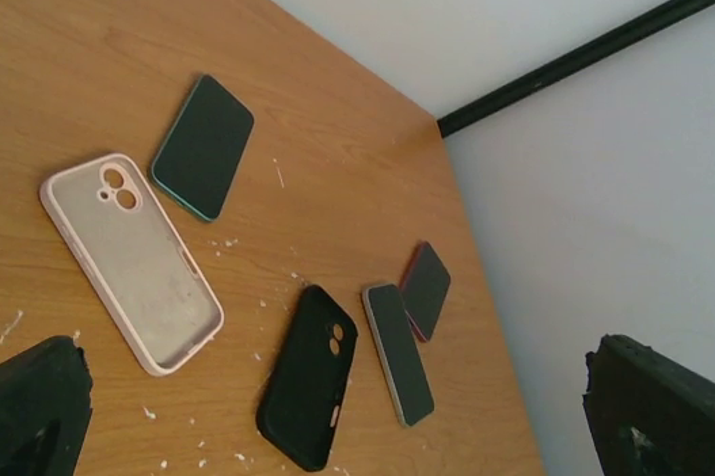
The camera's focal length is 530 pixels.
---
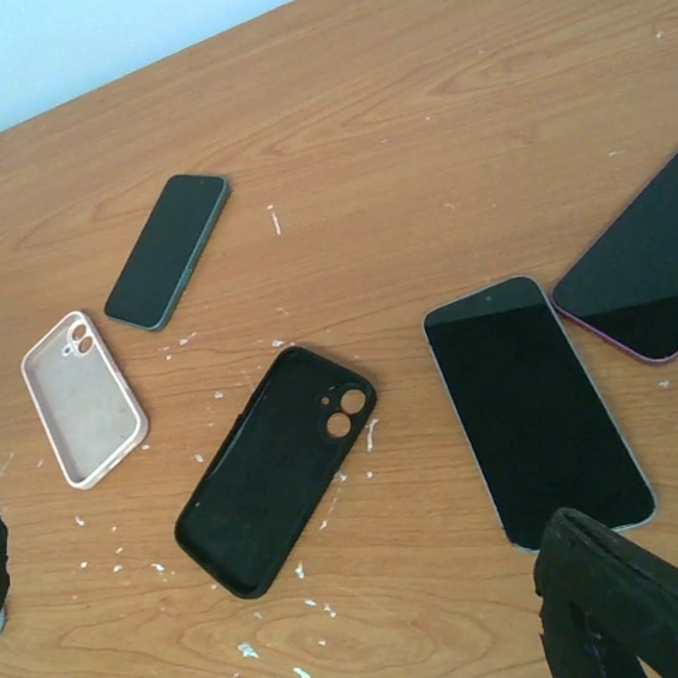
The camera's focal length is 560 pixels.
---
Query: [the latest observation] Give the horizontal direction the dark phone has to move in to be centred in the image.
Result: left
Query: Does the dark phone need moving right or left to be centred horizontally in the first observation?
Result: right
